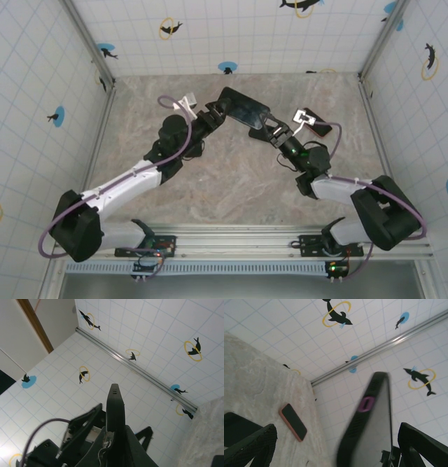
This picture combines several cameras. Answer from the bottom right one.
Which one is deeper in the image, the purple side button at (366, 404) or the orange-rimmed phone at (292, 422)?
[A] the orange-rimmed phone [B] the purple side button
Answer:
A
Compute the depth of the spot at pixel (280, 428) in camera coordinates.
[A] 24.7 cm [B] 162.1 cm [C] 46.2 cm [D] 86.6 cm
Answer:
C
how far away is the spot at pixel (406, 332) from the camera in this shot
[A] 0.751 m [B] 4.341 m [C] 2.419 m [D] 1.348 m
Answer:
A
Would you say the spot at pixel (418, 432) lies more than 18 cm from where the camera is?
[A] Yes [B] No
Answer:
B
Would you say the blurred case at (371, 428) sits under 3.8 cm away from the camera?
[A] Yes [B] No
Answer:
B
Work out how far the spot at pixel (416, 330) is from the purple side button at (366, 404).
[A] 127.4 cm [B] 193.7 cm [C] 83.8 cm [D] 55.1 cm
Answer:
C
